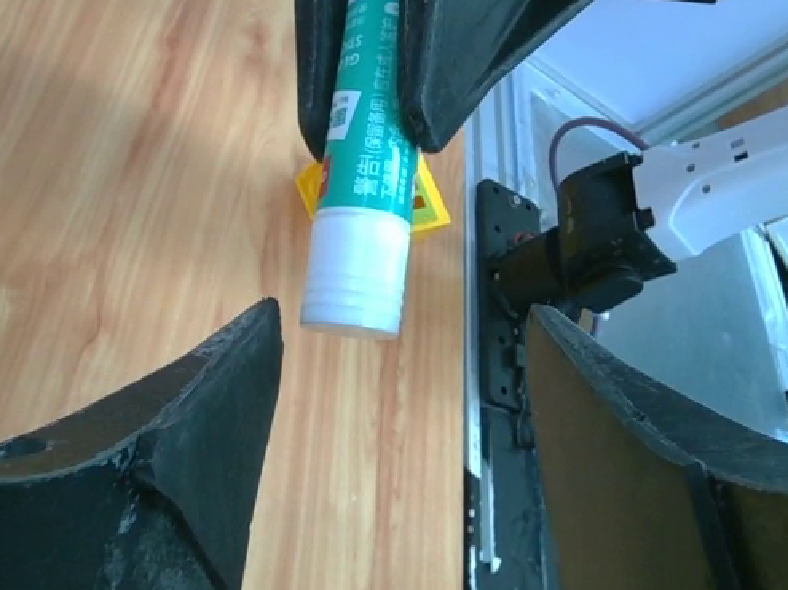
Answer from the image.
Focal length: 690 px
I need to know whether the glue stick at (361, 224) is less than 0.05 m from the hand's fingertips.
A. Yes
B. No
A. Yes
